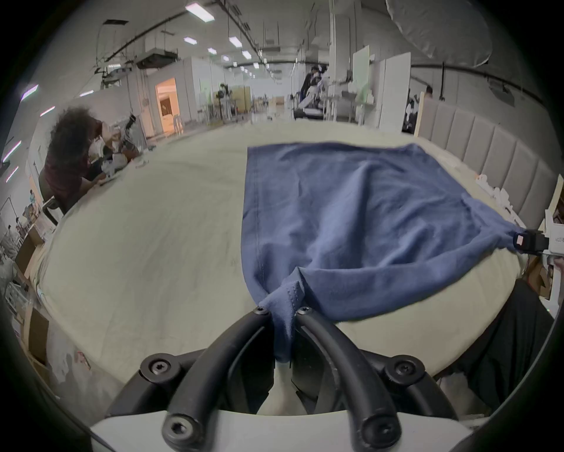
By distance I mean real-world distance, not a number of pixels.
I'd like to know the distance between the spot at pixel (188,197) and the spot at pixel (164,214). A rough figure will do.
=> 5 cm
I'd like to know the distance between the spot at pixel (323,117) and the spot at pixel (310,116). A rough figure will do.
=> 34 cm
I'd like to know the distance between the spot at pixel (374,230) and the spot at pixel (285,121). A rough figure will do.
=> 88 cm
Is the spot at pixel (374,230) nearer the camera than the spot at pixel (189,116) is?
=> Yes
How far is the spot at pixel (164,214) from me, looking through this camera? A rough figure will do.
=> 21 cm
